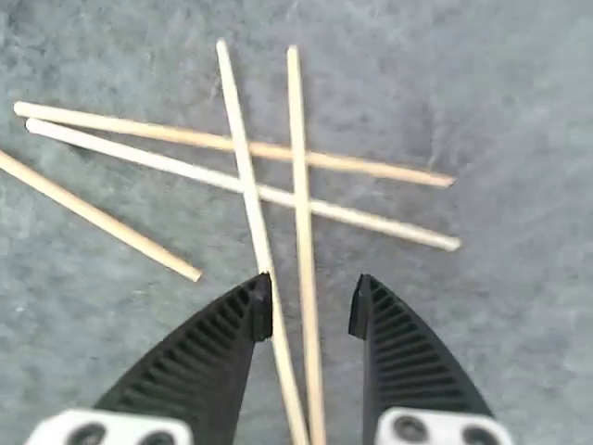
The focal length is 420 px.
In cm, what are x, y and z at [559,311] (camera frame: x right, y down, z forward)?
(12.9, 4.5, 21.4)

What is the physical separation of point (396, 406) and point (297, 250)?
11.0 centimetres

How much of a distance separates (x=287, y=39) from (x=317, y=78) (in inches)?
0.89

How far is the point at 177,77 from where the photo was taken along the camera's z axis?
185mm

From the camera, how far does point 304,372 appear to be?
0.609 ft

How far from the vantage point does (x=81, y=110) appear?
0.176 m

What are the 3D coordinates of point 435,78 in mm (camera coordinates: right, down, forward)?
(65, -73, 210)

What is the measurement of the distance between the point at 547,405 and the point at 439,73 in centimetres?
17.5

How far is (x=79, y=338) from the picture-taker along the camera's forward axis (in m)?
0.169

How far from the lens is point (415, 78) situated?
0.208 metres

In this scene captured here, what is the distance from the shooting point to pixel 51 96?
17.4 centimetres

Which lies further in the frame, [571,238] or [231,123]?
[571,238]

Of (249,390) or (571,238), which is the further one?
(571,238)

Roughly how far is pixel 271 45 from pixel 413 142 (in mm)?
81

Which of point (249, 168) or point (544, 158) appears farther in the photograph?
point (544, 158)

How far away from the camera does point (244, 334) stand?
10.6 centimetres

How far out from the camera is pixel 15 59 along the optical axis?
0.172m

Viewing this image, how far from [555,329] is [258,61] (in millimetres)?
197

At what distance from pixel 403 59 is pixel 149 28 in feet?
0.391

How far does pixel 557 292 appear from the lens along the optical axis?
215mm

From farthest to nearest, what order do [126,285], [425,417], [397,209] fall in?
[397,209] → [126,285] → [425,417]

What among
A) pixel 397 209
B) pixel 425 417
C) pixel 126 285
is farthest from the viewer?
pixel 397 209

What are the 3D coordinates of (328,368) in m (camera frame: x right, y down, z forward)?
(0.010, 0.065, 0.188)
